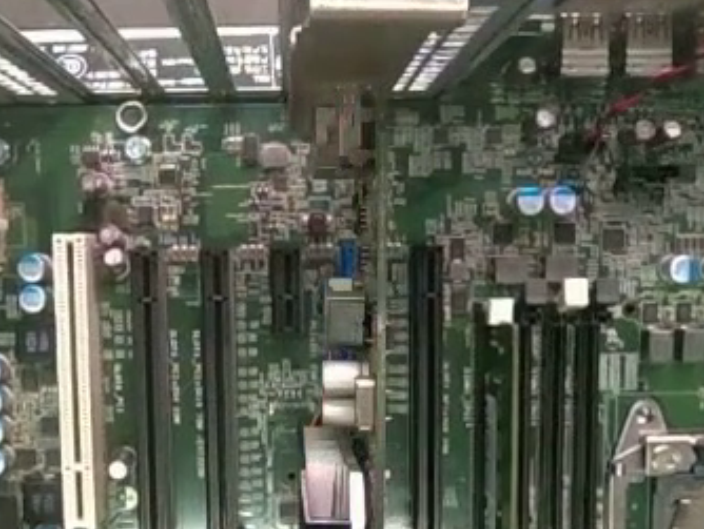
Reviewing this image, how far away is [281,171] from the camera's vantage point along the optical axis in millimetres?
247

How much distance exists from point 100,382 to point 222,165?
7.4 cm

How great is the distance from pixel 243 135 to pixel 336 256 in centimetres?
4.5

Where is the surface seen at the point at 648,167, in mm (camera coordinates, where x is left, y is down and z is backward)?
(-84, -27, -243)

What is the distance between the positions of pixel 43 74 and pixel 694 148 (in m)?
0.186

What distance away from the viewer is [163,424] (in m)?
0.242

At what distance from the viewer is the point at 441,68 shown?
0.689 ft

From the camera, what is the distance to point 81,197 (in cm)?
24.2

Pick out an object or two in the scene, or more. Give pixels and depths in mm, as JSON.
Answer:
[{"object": "black plastic slot strips", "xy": [220, 422], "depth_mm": 244}]

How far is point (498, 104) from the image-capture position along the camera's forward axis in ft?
0.824

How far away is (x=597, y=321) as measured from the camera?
0.241m

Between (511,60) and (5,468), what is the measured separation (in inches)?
7.55

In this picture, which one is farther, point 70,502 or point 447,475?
point 447,475

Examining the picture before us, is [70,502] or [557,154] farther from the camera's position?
[557,154]

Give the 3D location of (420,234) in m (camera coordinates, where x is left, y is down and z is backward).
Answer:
(-0.020, -0.008, -0.250)

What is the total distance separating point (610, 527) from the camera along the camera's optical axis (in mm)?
255

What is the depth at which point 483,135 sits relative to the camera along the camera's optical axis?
0.251 m

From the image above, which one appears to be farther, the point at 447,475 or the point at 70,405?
the point at 447,475
